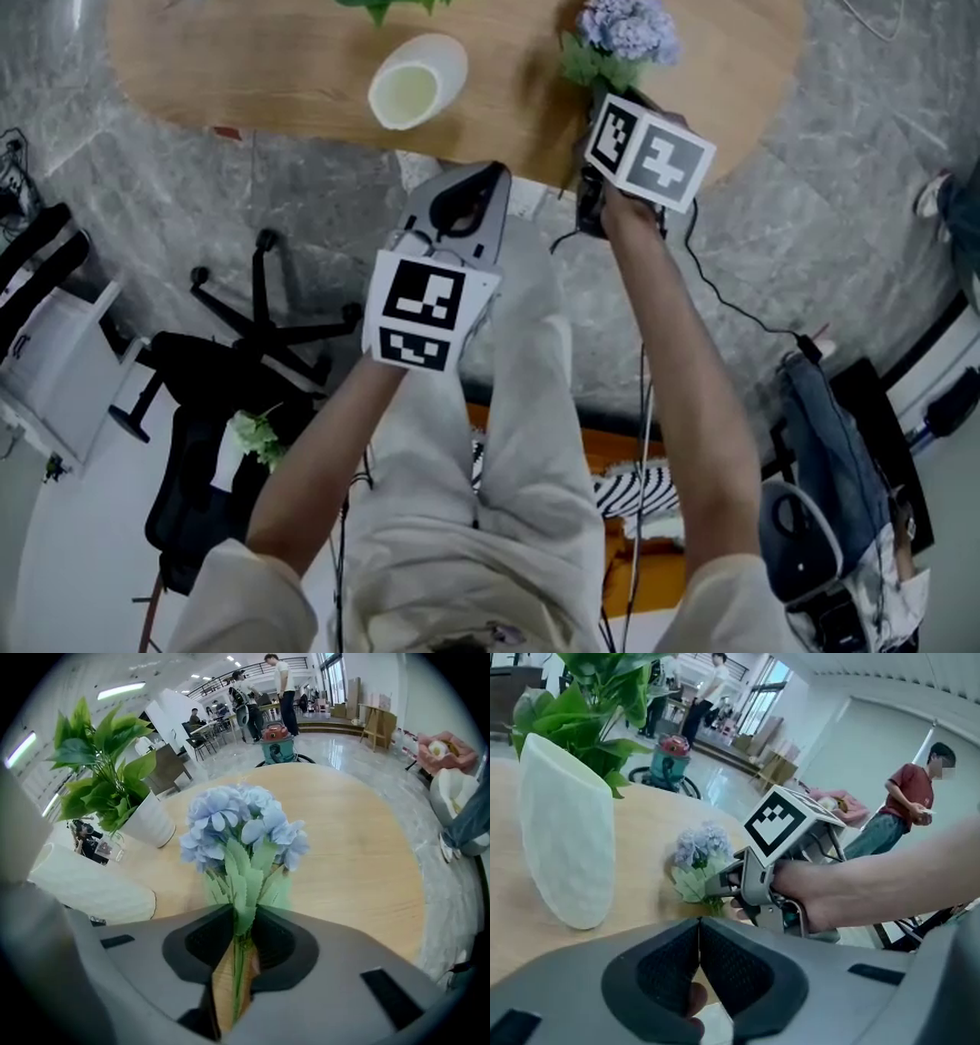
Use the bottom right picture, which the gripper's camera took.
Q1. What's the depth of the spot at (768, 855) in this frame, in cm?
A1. 15.8 centimeters.

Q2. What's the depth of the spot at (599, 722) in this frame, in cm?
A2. 12.0 centimeters.

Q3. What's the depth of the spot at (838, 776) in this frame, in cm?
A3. 277.2 centimeters.

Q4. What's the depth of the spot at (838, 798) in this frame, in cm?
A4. 234.0 centimeters.

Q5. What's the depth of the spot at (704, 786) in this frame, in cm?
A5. 184.1 centimeters.

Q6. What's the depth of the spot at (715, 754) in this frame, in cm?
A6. 318.5 centimeters.

